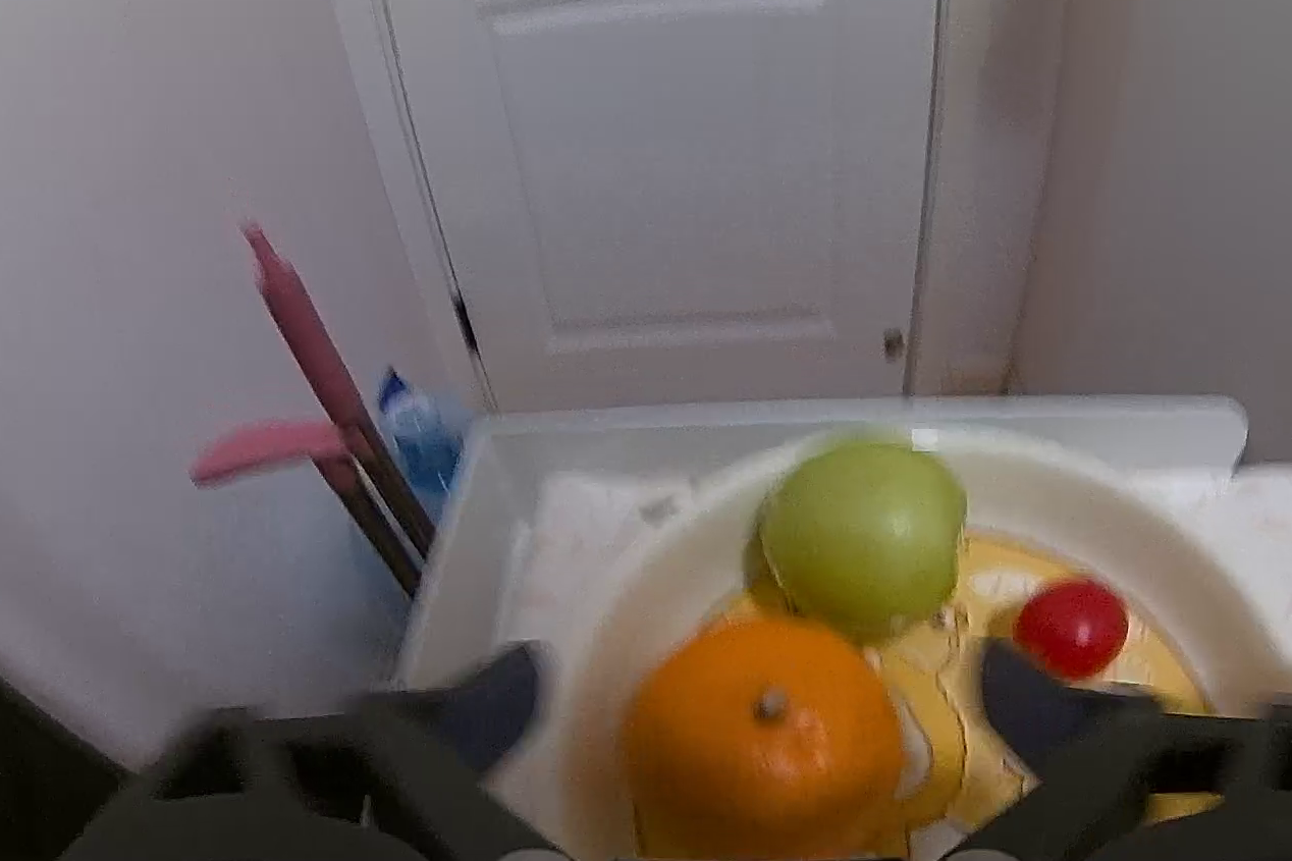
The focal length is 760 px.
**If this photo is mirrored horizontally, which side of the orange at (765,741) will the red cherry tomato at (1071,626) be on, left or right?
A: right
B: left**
B

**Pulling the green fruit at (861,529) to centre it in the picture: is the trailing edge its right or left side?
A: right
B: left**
A

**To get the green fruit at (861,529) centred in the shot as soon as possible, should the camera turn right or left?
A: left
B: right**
B

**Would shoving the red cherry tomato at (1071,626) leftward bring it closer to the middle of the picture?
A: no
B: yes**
B

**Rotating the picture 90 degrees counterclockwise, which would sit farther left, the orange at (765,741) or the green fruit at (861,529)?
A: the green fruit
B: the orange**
A

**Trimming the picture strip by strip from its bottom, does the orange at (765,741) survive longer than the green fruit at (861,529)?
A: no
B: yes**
A

